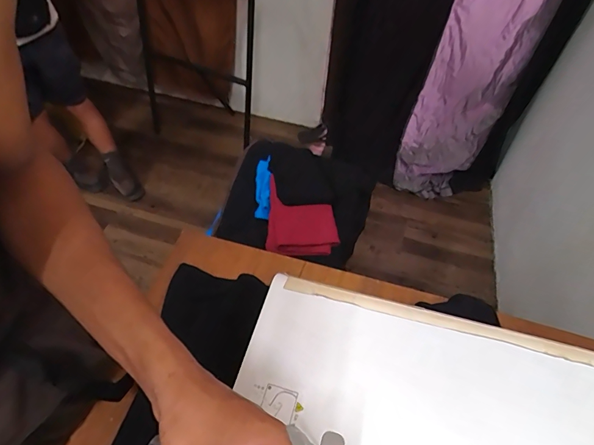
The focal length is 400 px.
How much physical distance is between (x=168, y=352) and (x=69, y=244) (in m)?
0.126

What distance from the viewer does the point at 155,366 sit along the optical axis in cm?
28.8

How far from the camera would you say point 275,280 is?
1.771ft

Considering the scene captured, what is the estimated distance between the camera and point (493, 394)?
1.491 feet

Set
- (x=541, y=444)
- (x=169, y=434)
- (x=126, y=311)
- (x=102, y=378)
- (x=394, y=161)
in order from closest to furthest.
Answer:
(x=169, y=434) → (x=126, y=311) → (x=541, y=444) → (x=102, y=378) → (x=394, y=161)

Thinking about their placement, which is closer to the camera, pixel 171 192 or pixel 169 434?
pixel 169 434

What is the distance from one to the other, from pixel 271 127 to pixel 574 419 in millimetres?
1992

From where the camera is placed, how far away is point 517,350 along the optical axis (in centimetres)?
48.2

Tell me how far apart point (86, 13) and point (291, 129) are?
1.128 m

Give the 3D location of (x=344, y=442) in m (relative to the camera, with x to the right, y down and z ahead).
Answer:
(0.050, 0.232, 0.418)

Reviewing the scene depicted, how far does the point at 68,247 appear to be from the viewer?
0.329 m

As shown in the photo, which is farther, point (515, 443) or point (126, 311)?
point (515, 443)

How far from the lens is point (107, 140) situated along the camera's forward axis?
167.1cm

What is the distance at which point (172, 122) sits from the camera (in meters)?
2.141

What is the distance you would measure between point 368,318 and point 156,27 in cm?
182.7

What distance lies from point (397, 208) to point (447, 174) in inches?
15.58

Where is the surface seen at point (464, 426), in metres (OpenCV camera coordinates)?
(0.184, 0.225, 0.437)

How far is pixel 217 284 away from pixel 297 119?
5.325ft

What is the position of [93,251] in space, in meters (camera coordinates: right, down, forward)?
(-0.170, 0.024, 0.332)

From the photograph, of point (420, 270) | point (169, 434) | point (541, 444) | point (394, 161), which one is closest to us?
point (169, 434)

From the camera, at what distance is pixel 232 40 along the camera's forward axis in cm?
173.3

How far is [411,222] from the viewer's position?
188.1 cm

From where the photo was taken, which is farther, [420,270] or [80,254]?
[420,270]
